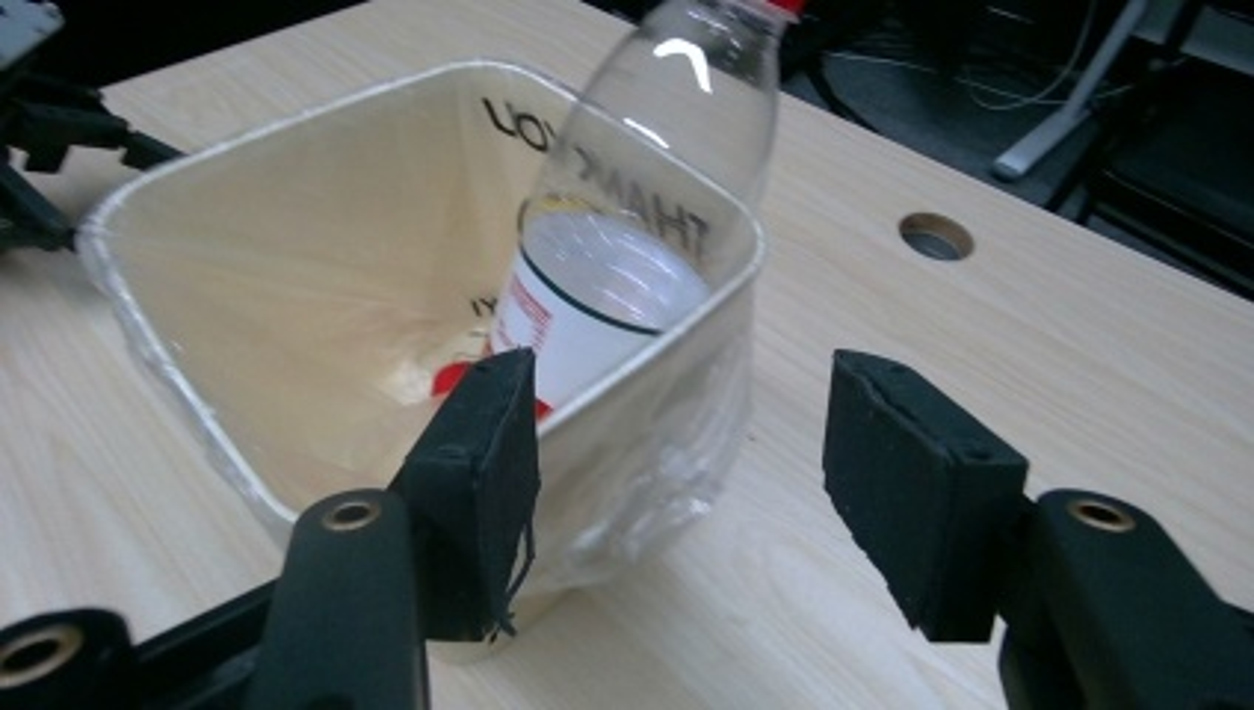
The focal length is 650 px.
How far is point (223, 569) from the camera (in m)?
0.266
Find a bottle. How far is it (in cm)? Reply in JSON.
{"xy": [672, 110], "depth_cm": 15.9}
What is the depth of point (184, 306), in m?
0.202
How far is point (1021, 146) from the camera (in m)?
1.565
